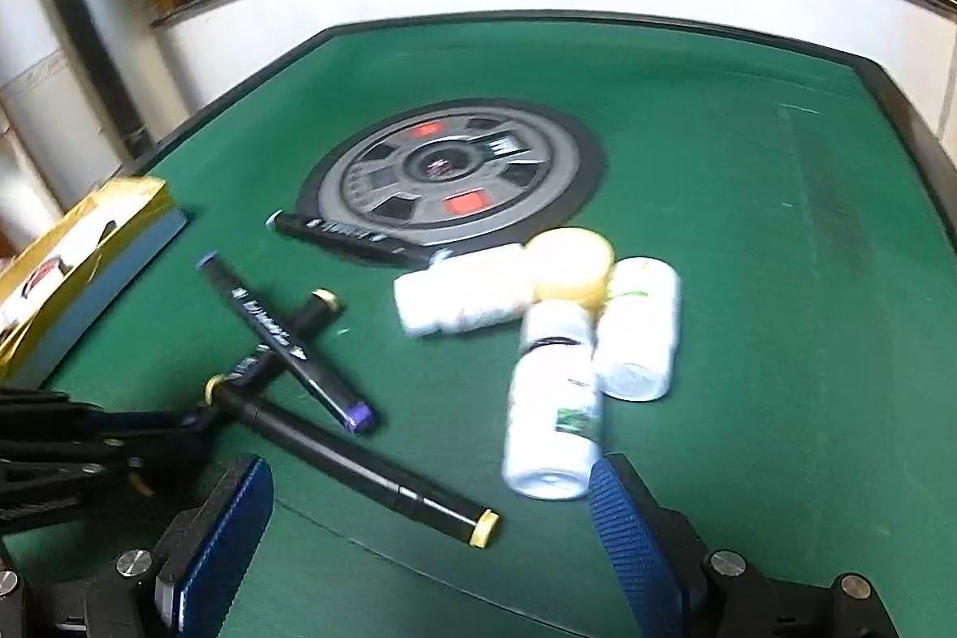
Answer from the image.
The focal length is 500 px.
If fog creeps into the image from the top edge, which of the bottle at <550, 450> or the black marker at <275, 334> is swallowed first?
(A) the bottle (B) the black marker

B

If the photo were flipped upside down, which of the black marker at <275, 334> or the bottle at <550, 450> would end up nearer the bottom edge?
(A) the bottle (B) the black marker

B

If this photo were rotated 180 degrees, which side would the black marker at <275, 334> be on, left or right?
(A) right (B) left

A

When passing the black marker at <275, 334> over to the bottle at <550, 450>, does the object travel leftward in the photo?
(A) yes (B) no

B

